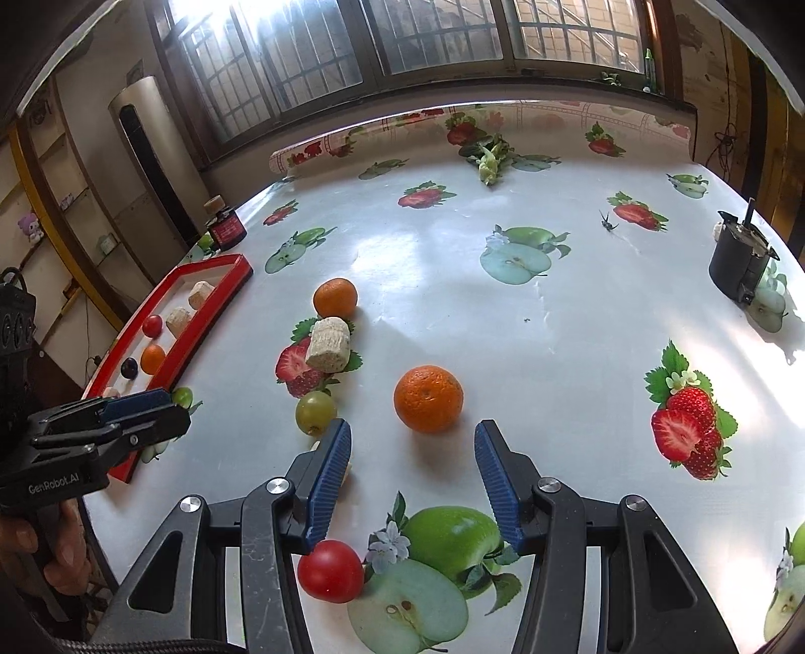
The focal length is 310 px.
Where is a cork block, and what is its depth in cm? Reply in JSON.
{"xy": [328, 344], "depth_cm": 19.5}
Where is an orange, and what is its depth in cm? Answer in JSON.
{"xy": [428, 398], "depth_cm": 15.1}
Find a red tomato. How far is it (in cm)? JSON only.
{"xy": [330, 571], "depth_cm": 10.7}
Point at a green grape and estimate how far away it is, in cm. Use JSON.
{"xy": [315, 413], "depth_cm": 16.8}
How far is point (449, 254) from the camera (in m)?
0.27
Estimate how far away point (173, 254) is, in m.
1.62
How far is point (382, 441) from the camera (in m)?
0.17
